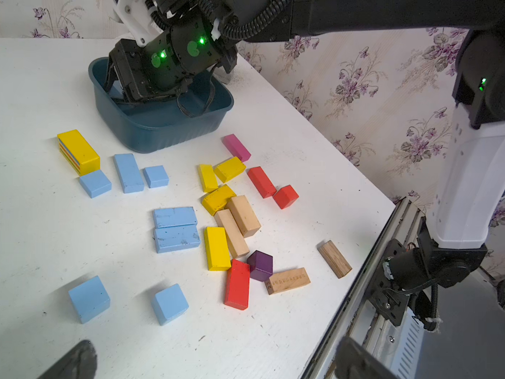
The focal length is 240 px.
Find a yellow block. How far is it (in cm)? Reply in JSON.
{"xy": [80, 155], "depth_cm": 33.0}
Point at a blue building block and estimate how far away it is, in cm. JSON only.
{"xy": [169, 302], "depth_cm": 27.3}
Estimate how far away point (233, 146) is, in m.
0.49
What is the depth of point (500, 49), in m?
0.21
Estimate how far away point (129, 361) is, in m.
0.26
